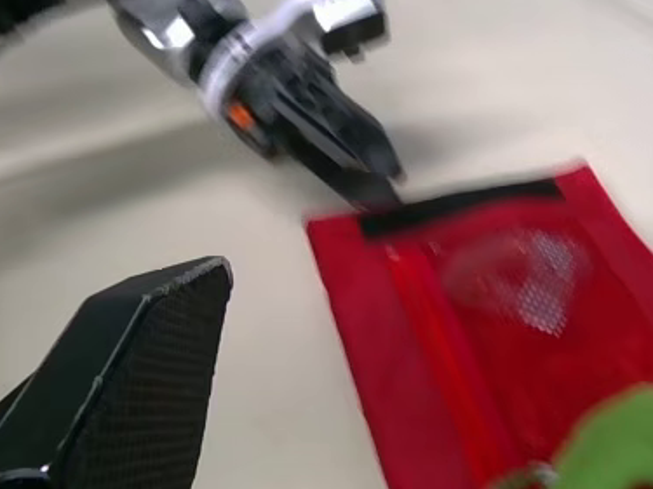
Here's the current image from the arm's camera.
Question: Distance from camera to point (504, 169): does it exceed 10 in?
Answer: Yes.

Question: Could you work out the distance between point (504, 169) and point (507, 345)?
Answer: About 14.2 cm.

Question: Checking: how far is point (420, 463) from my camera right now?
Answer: About 27.4 cm.

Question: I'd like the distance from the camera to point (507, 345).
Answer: About 30.7 cm.

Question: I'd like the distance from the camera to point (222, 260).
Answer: About 10.0 cm.

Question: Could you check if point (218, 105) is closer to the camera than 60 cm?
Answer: Yes.

